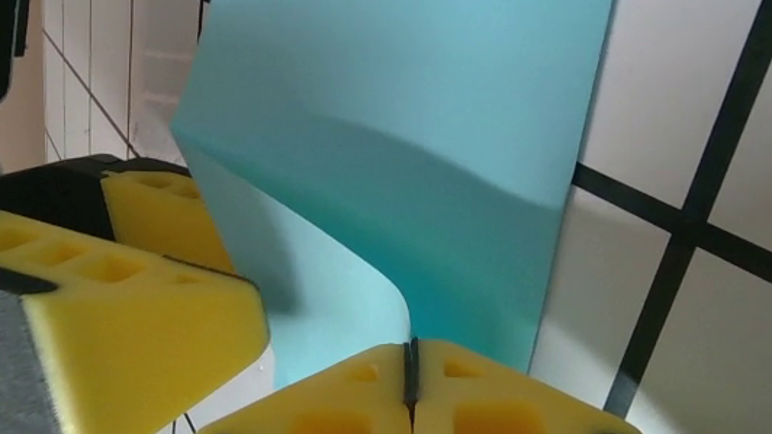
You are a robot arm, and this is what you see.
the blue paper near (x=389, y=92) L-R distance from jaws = 4 mm to the left
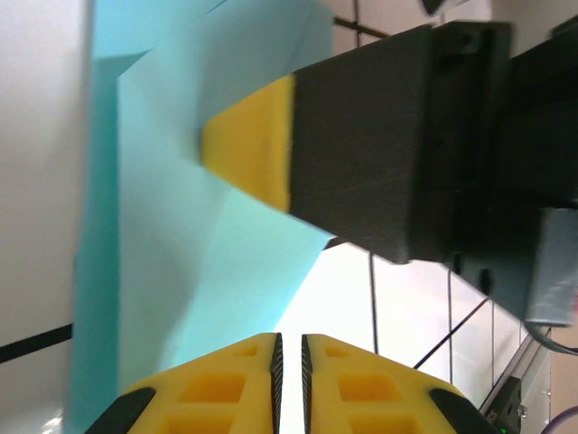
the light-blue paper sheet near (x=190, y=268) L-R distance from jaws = 33 mm to the left
